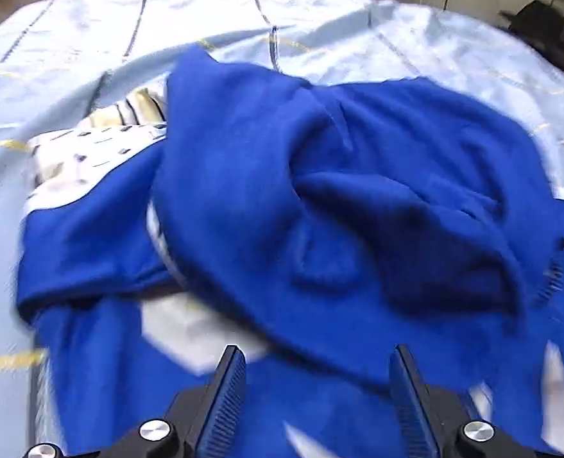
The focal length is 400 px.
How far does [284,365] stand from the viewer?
0.500 ft

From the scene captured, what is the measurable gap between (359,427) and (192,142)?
13.4 centimetres

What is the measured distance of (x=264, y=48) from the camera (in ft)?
1.227

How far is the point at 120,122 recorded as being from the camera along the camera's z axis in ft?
0.763

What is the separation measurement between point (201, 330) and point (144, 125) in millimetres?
141

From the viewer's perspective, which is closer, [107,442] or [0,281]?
[107,442]

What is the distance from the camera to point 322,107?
0.201 metres

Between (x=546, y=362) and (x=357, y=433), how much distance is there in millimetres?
113

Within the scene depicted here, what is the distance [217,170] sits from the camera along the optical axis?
0.156 m

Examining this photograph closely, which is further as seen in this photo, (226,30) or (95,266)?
(226,30)

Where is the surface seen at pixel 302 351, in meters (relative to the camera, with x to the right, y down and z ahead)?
(0.007, 0.047, 0.145)

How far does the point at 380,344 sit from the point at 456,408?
6.9 cm

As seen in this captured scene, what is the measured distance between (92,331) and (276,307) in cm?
7.5

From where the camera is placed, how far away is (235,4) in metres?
0.494

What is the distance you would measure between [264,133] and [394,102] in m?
0.099

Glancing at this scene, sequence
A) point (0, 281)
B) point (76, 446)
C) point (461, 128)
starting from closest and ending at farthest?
point (76, 446), point (0, 281), point (461, 128)

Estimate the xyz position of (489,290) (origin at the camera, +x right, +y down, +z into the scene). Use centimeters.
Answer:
(7.6, 2.2, 12.9)

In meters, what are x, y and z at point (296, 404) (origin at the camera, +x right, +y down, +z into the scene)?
(0.005, 0.067, 0.141)

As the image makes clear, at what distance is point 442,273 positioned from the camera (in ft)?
0.449

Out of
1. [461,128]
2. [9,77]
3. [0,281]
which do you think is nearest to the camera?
[0,281]

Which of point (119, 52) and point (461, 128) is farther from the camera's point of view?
point (119, 52)

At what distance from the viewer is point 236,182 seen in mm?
154

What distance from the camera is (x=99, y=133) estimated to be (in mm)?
219
